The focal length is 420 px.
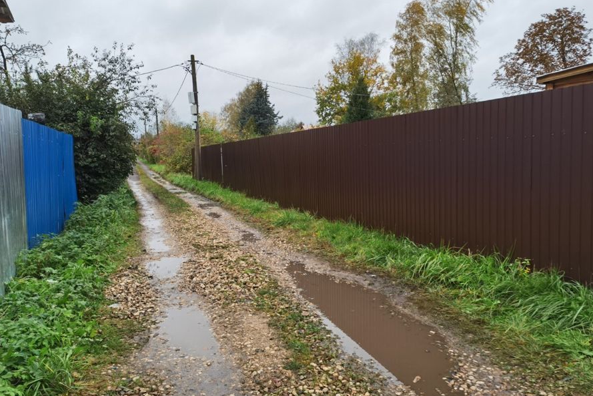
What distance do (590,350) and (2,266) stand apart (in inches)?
212

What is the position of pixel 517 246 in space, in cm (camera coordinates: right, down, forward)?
(247, 54, 467)

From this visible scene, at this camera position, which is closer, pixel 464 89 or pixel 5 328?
pixel 5 328

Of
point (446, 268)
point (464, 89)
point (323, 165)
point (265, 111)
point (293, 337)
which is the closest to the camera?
point (293, 337)

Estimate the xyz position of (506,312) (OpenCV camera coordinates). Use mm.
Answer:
(1995, 1083, 3976)

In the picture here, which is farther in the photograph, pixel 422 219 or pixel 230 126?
pixel 230 126

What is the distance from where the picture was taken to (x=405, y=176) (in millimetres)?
6409

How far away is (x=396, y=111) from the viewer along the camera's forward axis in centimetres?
3349

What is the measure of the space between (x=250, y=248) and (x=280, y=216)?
225 cm

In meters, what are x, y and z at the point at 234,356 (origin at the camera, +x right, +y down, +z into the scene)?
(-0.50, 1.27, 3.37)

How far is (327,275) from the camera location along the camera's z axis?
571 cm

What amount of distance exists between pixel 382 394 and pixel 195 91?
21.0m

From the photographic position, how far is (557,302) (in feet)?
12.4

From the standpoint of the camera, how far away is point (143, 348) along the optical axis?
3.51 meters

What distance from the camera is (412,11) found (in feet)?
92.5

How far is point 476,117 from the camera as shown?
203 inches

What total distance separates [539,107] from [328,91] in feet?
115

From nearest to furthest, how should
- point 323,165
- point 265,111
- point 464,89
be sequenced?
1. point 323,165
2. point 464,89
3. point 265,111

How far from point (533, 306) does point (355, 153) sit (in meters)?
4.43

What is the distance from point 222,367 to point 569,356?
262 cm

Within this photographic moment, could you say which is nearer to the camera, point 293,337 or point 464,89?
point 293,337

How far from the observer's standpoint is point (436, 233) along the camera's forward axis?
19.1ft

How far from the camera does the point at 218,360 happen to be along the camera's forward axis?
3317 millimetres
